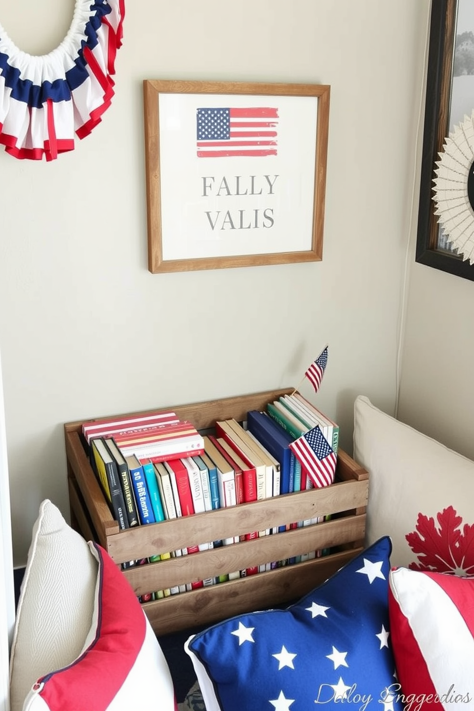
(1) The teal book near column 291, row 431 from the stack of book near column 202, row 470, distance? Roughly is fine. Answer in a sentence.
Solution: The distance separating the teal book near column 291, row 431 and the stack of book near column 202, row 470 is roughly 0.2 m.
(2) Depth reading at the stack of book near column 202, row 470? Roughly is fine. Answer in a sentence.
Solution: The stack of book near column 202, row 470 is at a depth of 1.6 m.
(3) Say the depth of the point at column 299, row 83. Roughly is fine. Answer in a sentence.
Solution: The point at column 299, row 83 is at a depth of 1.7 m.
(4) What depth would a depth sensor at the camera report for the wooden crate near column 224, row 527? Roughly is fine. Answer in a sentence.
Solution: In camera coordinates, the wooden crate near column 224, row 527 has a depth of 1.6 m.
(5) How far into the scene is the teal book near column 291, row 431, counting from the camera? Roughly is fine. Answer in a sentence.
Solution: The image puts the teal book near column 291, row 431 at a depth of 1.8 m.
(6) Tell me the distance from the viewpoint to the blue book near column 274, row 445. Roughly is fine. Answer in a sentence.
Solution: The distance between the lens and the blue book near column 274, row 445 is 1.7 m.
